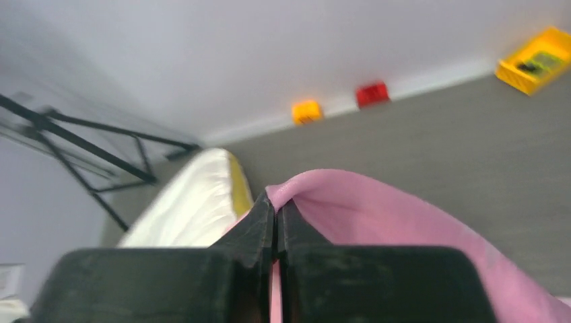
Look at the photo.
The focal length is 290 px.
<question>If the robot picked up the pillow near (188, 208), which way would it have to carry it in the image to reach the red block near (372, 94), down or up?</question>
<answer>up</answer>
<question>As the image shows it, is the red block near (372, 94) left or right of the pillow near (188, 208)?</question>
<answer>right</answer>
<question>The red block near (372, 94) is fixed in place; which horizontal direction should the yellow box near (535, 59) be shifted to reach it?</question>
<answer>left</answer>
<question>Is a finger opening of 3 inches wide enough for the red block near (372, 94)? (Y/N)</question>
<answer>Y</answer>
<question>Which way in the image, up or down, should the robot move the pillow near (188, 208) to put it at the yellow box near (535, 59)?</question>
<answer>up</answer>
